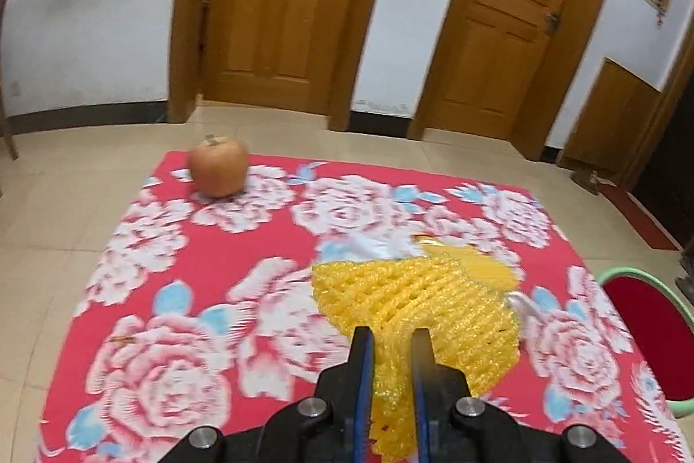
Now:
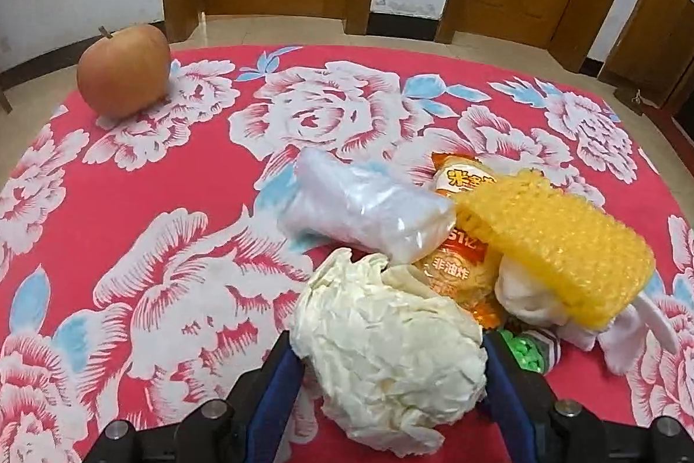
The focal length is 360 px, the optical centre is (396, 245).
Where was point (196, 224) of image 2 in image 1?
[287, 265]
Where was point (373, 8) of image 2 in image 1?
[353, 107]
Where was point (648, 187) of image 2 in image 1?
[555, 250]
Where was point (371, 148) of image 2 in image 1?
[377, 232]
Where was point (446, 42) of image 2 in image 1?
[417, 139]
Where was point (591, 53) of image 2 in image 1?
[549, 141]
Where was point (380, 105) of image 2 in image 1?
[380, 206]
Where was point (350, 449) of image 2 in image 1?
hidden
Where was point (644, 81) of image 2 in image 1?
[599, 162]
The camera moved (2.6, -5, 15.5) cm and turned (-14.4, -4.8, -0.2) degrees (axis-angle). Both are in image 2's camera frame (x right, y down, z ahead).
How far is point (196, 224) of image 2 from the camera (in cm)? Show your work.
Same point in image 1: (287, 265)
Lens distortion: too large to triangulate
Depth ≈ 15.3 cm
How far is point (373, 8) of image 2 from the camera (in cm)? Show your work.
Same point in image 1: (353, 107)
Lens distortion: too large to triangulate
Depth ≈ 142.4 cm
